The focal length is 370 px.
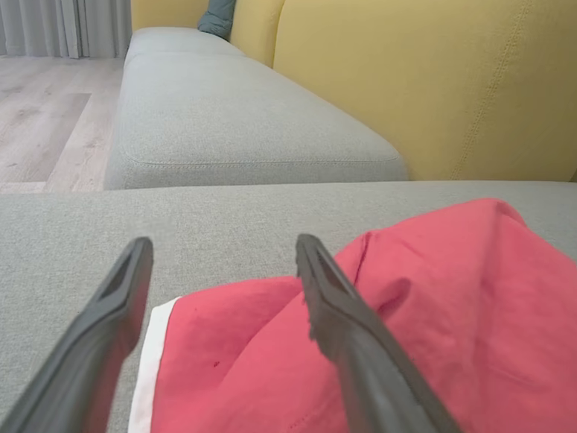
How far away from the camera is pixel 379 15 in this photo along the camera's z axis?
895mm

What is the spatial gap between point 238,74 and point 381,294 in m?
1.065

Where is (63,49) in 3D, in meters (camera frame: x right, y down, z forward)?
(-2.030, -1.533, 2.974)

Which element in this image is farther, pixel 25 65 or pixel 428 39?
pixel 25 65

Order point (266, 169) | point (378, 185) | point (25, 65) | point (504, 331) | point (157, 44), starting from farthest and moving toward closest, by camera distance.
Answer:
point (25, 65), point (157, 44), point (266, 169), point (378, 185), point (504, 331)

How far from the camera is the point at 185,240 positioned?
318 millimetres

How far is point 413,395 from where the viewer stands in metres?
0.066

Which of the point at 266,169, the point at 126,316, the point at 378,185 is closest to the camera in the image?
the point at 126,316

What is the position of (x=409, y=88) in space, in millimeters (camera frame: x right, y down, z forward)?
(246, -265, 800)

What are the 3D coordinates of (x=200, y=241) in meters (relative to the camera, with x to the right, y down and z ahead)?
(-0.079, 0.022, 0.321)

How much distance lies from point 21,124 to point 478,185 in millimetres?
1794

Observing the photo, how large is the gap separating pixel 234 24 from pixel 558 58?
192.5 centimetres

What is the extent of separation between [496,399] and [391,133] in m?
0.722

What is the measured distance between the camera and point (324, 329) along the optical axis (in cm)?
8.6

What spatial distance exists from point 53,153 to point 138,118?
858 millimetres

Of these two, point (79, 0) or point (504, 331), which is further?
point (79, 0)

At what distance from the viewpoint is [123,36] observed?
10.296 ft

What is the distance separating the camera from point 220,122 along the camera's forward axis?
2.228 ft

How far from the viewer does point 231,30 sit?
2190mm

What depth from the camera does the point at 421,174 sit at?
0.784m

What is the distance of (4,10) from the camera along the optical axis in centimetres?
266.2

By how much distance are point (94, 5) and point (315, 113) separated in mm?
3214

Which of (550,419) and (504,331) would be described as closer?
(550,419)
